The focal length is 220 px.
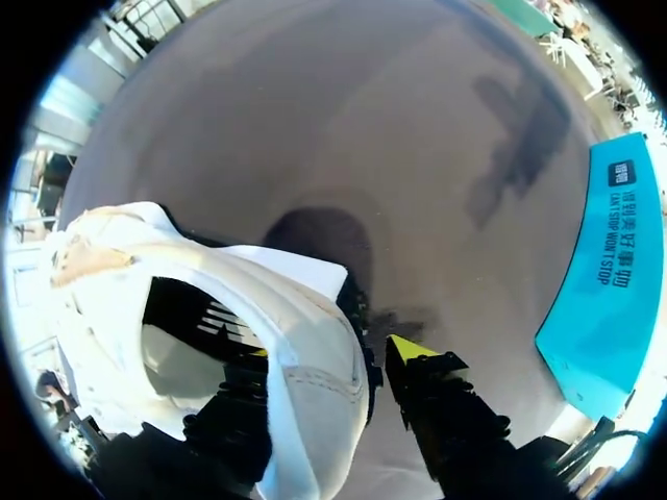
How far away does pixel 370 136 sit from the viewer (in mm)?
134

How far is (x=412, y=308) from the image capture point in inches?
5.55

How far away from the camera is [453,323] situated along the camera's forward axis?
5.66 inches

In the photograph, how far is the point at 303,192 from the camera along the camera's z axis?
13.3 centimetres

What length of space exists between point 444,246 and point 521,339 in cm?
13.3

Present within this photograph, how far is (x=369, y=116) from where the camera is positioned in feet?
0.438

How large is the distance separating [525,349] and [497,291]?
0.089 metres

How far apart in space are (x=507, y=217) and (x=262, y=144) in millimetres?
195

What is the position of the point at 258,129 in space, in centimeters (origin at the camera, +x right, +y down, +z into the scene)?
(-6.4, -9.0, 12.9)

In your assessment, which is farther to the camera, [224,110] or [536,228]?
[536,228]

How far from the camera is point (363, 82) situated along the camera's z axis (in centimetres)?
13.2

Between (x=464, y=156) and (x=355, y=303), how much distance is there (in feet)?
0.446

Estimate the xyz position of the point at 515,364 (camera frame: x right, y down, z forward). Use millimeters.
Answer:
(167, 108, 152)

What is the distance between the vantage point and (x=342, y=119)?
132 millimetres

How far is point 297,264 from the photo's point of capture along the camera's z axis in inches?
4.90
